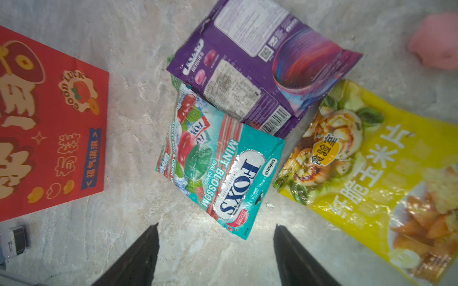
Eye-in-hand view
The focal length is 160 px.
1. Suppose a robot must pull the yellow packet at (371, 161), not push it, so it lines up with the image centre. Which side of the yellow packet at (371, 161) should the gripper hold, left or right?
left
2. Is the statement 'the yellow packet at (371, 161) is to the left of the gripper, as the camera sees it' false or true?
false
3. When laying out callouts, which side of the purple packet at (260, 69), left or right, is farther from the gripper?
right
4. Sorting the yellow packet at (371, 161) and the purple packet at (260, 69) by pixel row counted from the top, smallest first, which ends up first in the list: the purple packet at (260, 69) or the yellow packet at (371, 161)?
the purple packet
